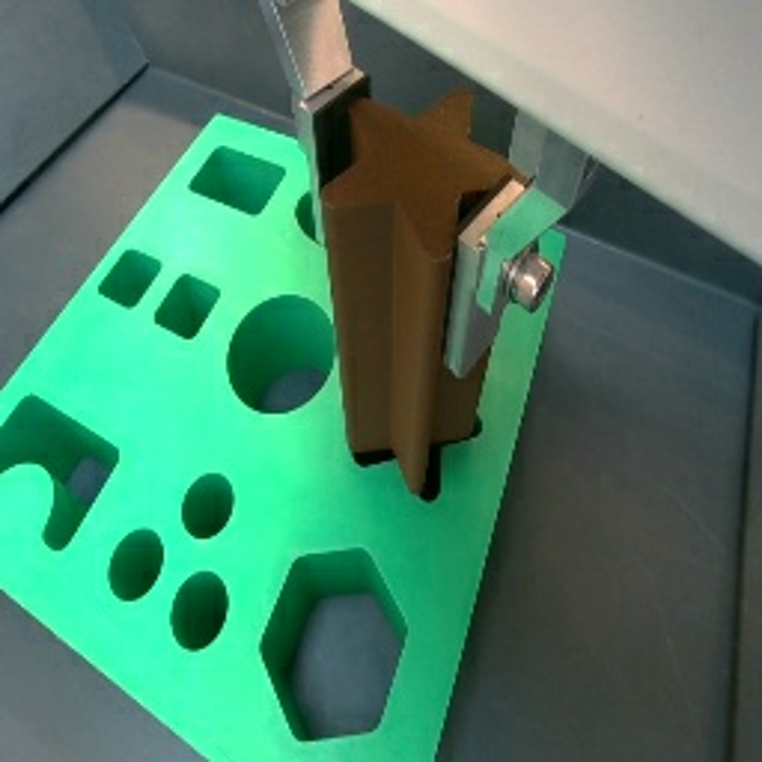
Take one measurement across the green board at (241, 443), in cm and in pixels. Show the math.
Actual size ~ 22.1 cm
Edges: (54, 322), (474, 594)
Apparent size = sqrt((474 - 54)**2 + (594 - 322)**2) = 500 px
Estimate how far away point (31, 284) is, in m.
0.313
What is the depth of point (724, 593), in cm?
21.0
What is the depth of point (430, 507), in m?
0.182
